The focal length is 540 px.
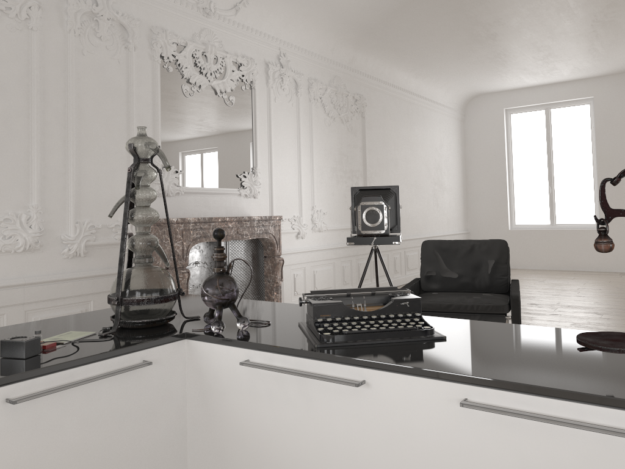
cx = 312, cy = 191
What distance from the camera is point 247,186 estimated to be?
6.19 m

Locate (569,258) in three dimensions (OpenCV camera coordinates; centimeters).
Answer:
(519, 134, 1088)

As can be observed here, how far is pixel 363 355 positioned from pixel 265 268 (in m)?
4.68

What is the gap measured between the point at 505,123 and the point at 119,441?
453 inches

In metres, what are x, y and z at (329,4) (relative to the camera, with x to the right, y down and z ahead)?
(0.21, -2.29, 6.63)

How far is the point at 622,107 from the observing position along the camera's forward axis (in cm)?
1040

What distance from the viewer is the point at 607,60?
374 inches

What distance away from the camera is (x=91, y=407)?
137 cm

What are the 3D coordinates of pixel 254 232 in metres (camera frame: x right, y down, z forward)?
(-0.60, 0.43, 5.58)

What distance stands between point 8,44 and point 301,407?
3936 mm

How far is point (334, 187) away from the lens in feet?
25.3

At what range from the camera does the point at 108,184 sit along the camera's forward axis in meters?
4.75

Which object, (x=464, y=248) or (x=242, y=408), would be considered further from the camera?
(x=464, y=248)

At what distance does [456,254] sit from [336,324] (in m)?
3.86

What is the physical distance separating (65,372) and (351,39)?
709cm

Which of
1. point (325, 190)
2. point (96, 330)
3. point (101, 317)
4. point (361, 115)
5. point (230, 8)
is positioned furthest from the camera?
point (361, 115)

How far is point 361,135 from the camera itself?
27.6 feet

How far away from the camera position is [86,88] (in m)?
4.63

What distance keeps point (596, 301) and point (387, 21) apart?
4647 mm

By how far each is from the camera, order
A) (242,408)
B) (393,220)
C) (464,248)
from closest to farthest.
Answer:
(242,408)
(464,248)
(393,220)

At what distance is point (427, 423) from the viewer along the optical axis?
3.87 feet

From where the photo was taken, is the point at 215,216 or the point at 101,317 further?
the point at 215,216

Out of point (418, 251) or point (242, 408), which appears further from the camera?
point (418, 251)
